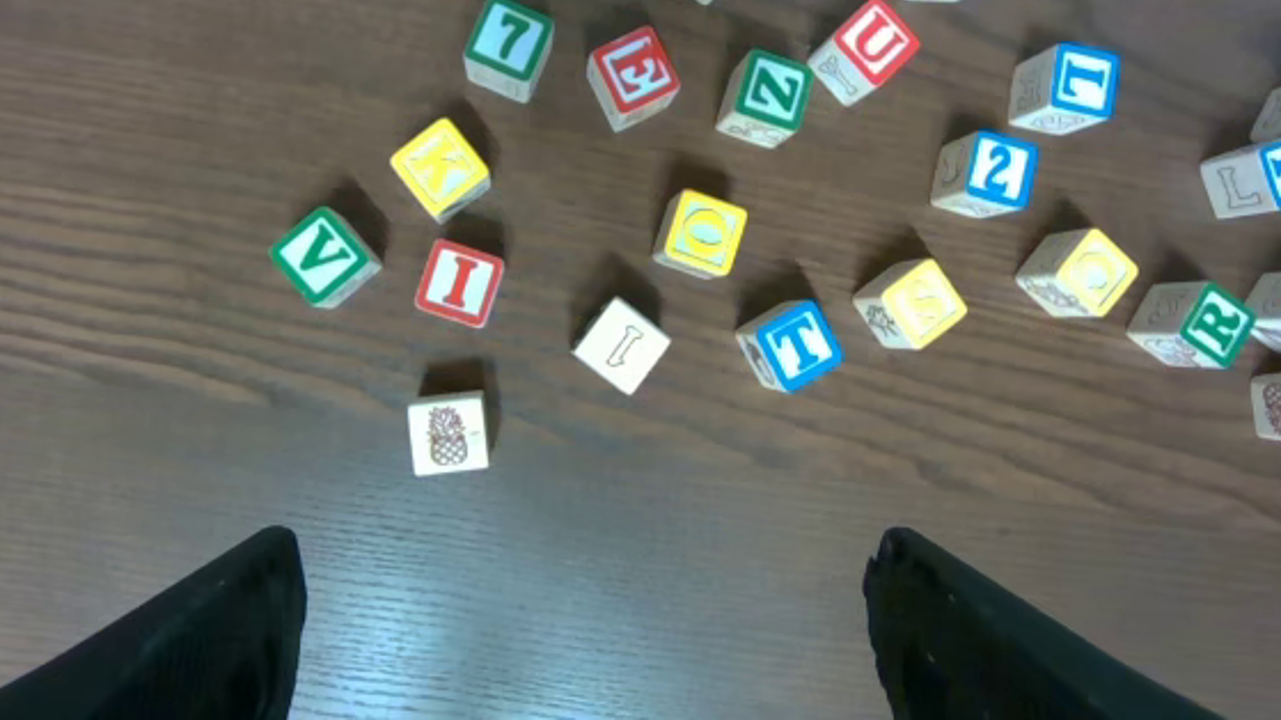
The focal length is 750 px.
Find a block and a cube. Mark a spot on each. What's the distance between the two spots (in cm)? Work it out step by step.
Block: pixel (908, 303), depth: about 32.3 cm
Cube: pixel (1066, 79), depth: about 33.2 cm
Gap across the image: about 12.6 cm
Depth gap = 33.2 - 32.3 = 0.9 cm
Straight-line distance = sqrt(gap across the image^2 + depth gap^2) = sqrt(12.6^2 + 0.9^2) = 12.6 cm
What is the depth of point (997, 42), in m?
0.362
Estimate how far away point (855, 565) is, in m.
0.350
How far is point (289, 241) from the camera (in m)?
0.301
